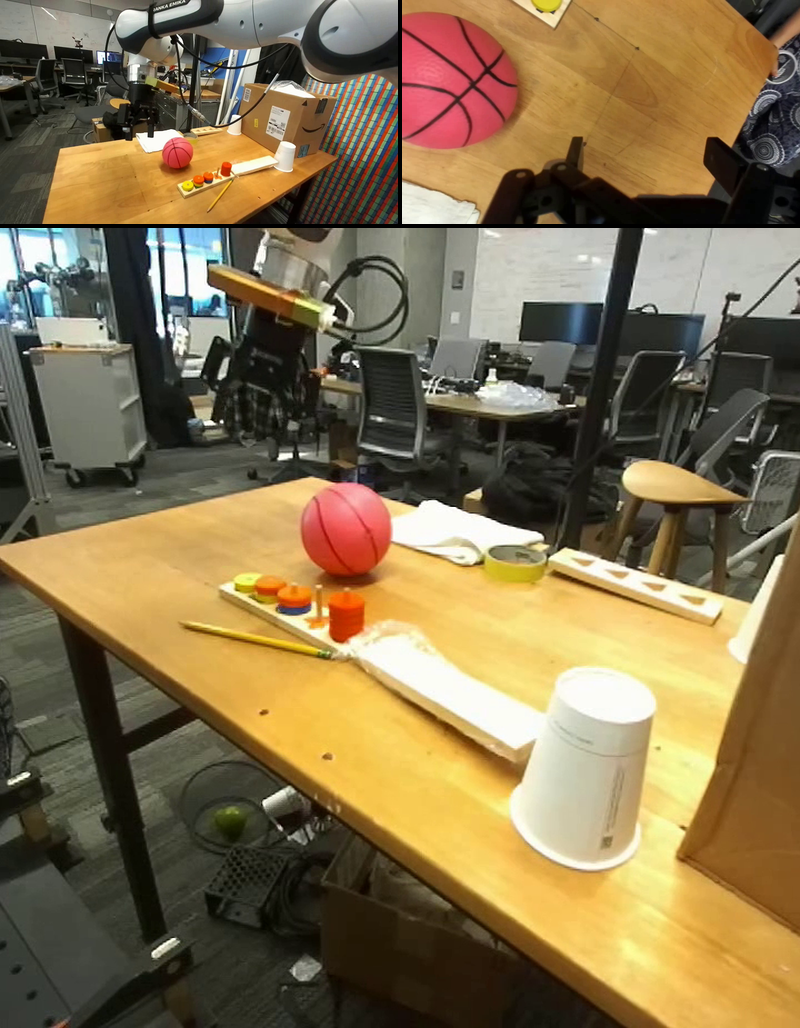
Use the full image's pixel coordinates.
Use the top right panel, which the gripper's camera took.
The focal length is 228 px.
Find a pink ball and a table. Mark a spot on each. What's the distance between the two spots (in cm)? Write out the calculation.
Pink ball: at (459, 80), depth: about 16.6 cm
Table: at (616, 115), depth: about 32.4 cm
Gap in the image plane: about 12.8 cm
Depth gap = 32.4 - 16.6 = 15.8 cm
Straight-line distance = sqrt(gap in the image plane^2 + depth gap^2) = sqrt(12.8^2 + 15.8^2) = 20.3 cm
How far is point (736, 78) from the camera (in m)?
0.376
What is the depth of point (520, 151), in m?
0.292
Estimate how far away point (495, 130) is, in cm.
21.1
